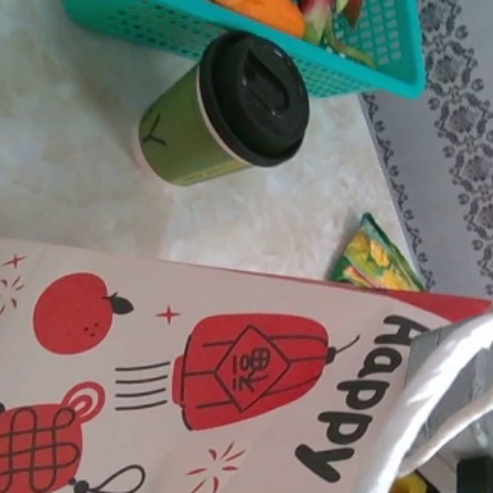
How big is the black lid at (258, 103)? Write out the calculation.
Physical size ≈ 8.6 cm
Endpoints: (224, 35), (286, 159)
Size in pixels = √((286 − 224)² + (159 − 35)²) = 139 px
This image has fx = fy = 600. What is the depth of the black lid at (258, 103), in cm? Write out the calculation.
Depth = focal length × physical size ÷ size in pixels = 600 × 8.6 ÷ 139 = 37.1 cm
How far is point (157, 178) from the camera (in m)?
0.462
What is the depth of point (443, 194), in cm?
74.5
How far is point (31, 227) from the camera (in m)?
0.385
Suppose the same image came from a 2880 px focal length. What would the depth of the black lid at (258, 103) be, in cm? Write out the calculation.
Depth = focal length × physical size ÷ size in pixels = 2880 × 8.6 ÷ 139 = 178.2 cm
